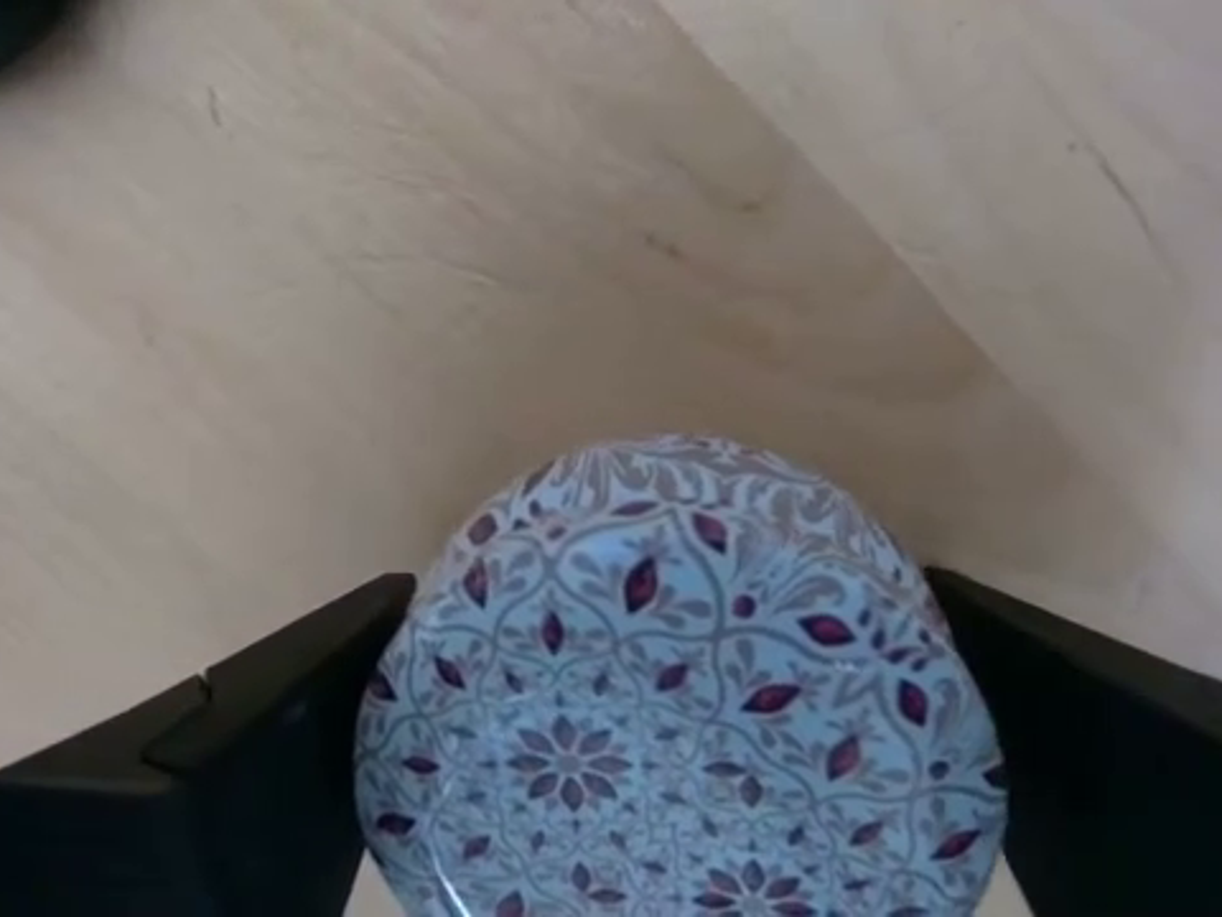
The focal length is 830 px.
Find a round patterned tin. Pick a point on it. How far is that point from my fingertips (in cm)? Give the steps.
Where the fingertips would meet: pixel (661, 606), depth ≈ 10.9 cm
Round patterned tin: pixel (681, 689), depth ≈ 7.4 cm
Ahead = object depth - fingertip depth = 7.4 - 10.9 = -3.5 cm
Right of the fingertips ≈ -0.2 cm
Down from the fingertips ≈ 0.1 cm
Straight-line distance = sqrt(ahead^2 + right^2 + down^2) = sqrt((-3.5)^2 + (-0.2)^2 + 0.1^2) = 3.5 cm
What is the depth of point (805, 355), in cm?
10.1
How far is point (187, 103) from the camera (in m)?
0.097
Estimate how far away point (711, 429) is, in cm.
10.6
